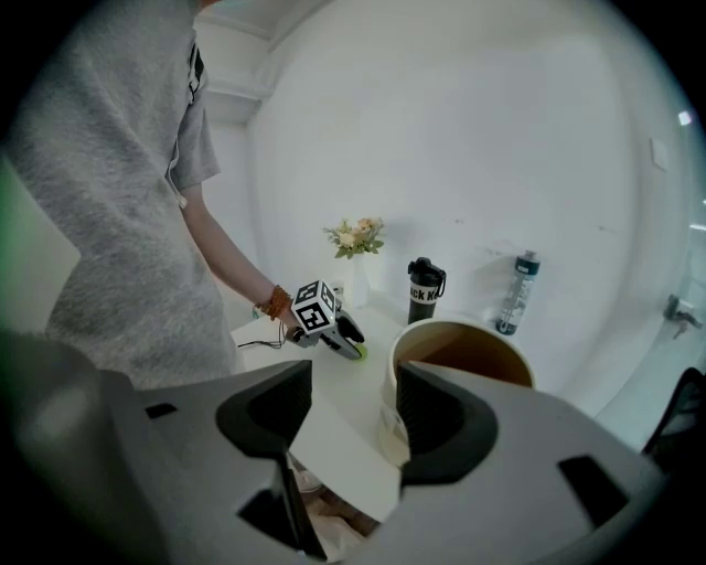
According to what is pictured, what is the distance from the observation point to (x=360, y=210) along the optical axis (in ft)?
2.18

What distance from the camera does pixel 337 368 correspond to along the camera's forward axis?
375 millimetres

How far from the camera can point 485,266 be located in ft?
1.47

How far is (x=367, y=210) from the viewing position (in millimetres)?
643

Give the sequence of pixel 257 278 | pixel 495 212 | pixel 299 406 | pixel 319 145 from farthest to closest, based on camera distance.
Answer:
pixel 319 145 → pixel 495 212 → pixel 257 278 → pixel 299 406

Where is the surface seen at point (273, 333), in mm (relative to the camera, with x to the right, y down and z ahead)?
(-262, 176, 502)

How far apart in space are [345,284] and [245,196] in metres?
1.33

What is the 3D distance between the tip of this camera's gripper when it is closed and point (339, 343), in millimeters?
259

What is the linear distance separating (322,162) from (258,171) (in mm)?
746

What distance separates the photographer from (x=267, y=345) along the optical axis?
449 mm

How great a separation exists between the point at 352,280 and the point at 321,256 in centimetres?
36.8

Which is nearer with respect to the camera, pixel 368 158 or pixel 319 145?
pixel 368 158

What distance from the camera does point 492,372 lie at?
0.608 ft

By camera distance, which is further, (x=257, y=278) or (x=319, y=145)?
(x=319, y=145)

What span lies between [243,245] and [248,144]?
906 mm

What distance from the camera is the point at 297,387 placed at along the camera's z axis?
0.258 feet

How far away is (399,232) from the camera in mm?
594

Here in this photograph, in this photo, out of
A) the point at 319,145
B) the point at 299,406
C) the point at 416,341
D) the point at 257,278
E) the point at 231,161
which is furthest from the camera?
the point at 231,161

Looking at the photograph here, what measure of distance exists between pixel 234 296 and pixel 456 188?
1.71 meters

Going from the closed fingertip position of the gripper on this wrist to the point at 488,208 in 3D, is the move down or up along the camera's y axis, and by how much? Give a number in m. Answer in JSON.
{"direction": "up", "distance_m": 0.269}

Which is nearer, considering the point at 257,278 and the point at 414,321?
the point at 257,278

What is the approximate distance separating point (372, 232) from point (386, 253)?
15.1cm

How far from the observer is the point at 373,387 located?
0.32 m

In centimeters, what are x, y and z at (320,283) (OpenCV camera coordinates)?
(-6.6, 0.6, 33.6)

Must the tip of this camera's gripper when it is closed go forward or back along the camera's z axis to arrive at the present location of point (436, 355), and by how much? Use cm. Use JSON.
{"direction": "forward", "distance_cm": 14.4}

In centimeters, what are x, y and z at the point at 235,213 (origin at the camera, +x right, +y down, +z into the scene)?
(-101.5, -57.8, 121.0)

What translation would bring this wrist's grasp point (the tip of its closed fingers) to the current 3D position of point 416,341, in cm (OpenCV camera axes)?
(10.5, 4.2, 13.3)
